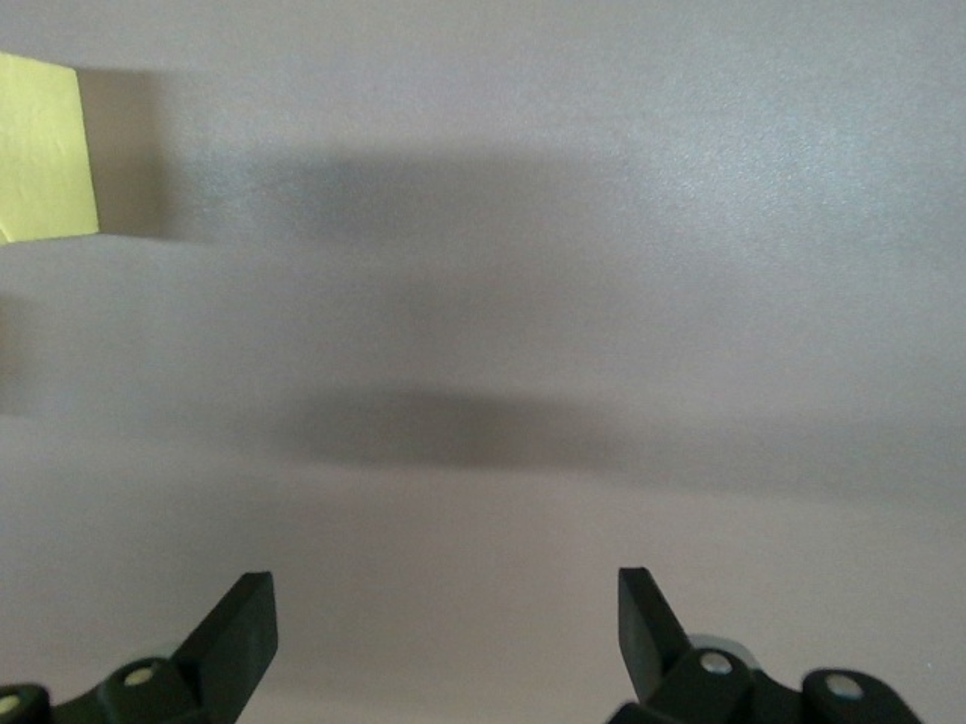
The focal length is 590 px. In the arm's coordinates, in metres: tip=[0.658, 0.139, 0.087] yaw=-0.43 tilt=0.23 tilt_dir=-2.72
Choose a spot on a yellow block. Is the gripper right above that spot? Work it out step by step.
Yellow block: at (46, 165)
Spot straight below the gripper: (491, 444)
Offset right in the image ≈ -0.165 m
Offset up in the image ≈ 0.115 m
Image right, in the arm's axes = (cos(yaw), sin(yaw)) = (cos(-0.43), sin(-0.43)) = (0.909, -0.417)
Image up, in the arm's axes = (-sin(yaw), cos(yaw)) = (0.417, 0.909)
Move = offset right * image right + offset up * image up = -0.165 * (0.909, -0.417) + 0.115 * (0.417, 0.909) = (-0.102, 0.173) m
Target = tip + move = (0.658, 0.139) + (-0.102, 0.173) = (0.556, 0.312) m
Length of the move = sqrt((-0.102)^2 + 0.173^2) = 0.201 m
Lined up (within 0.02 m)? 0.201 >= 0.02, so no
